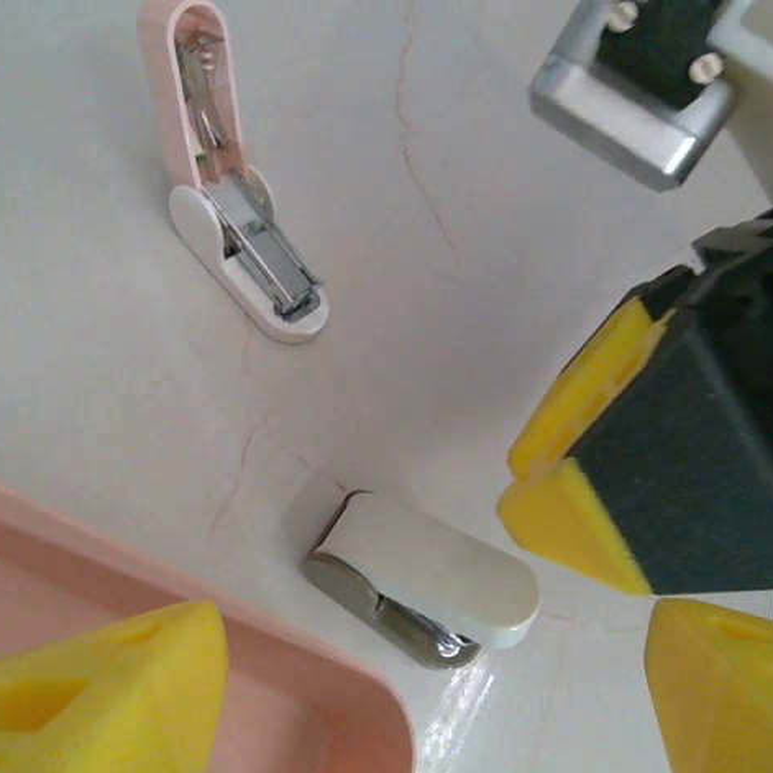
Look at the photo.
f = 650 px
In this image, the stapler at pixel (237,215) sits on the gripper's left.
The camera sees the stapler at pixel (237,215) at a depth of 21.9 cm.
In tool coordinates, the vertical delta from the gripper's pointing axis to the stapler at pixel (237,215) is 3.1 cm up.
